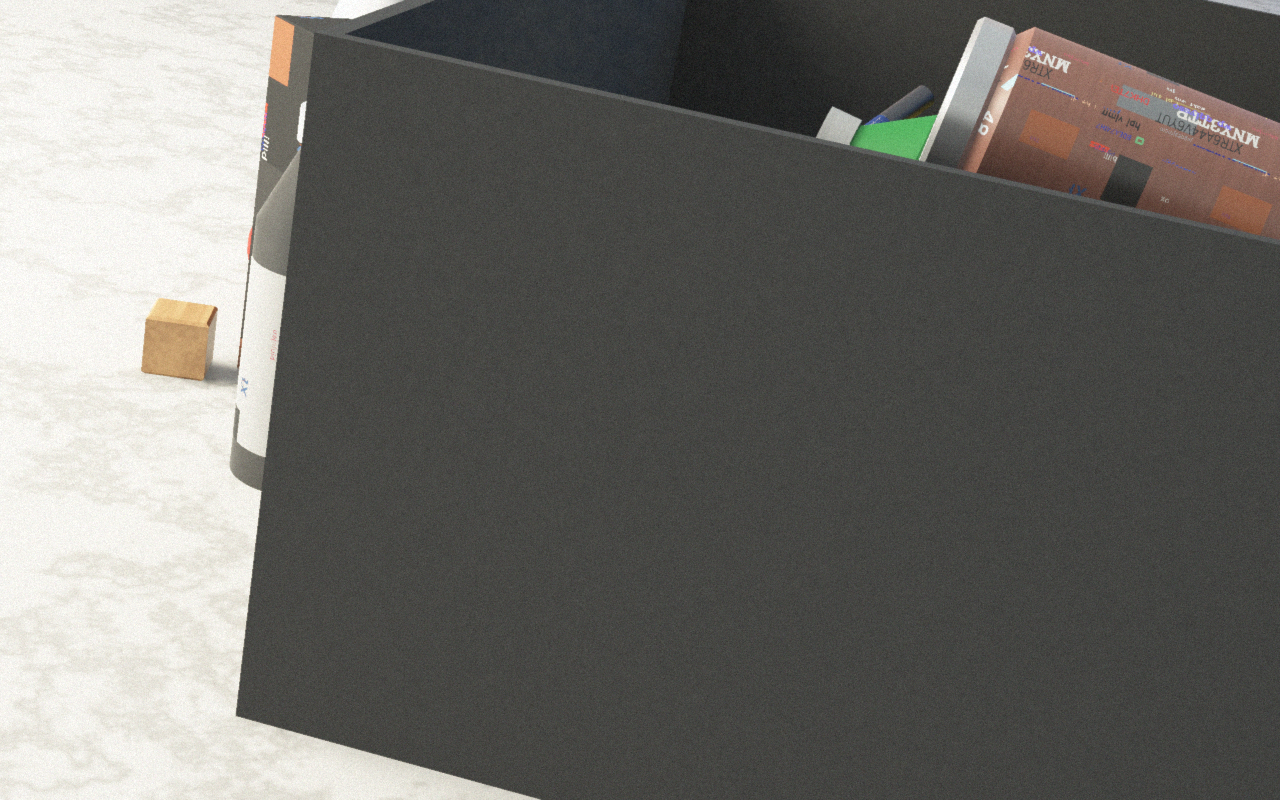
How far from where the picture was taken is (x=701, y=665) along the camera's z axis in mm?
559

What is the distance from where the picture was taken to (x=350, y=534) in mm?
570

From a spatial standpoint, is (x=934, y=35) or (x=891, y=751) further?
(x=934, y=35)

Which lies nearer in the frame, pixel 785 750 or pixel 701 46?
pixel 785 750

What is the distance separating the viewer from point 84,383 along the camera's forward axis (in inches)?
32.54

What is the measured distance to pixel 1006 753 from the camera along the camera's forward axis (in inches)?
21.56

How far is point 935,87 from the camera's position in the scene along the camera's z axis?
1.08m

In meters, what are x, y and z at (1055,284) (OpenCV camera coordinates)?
(0.111, -0.031, 0.502)

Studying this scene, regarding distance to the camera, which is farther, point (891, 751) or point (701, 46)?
point (701, 46)

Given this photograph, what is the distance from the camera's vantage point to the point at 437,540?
56.4 cm

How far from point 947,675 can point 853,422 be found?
8.1cm

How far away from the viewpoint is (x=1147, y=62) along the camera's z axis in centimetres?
105.0

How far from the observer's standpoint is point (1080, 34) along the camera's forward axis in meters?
1.05

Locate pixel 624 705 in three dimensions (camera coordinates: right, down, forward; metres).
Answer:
(-0.005, 0.092, 0.569)

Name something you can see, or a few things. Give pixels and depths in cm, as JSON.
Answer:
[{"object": "cube", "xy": [179, 339], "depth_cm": 84.3}]

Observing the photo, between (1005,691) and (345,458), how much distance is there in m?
0.20

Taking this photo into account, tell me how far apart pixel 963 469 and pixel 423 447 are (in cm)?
15.7

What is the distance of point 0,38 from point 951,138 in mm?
962
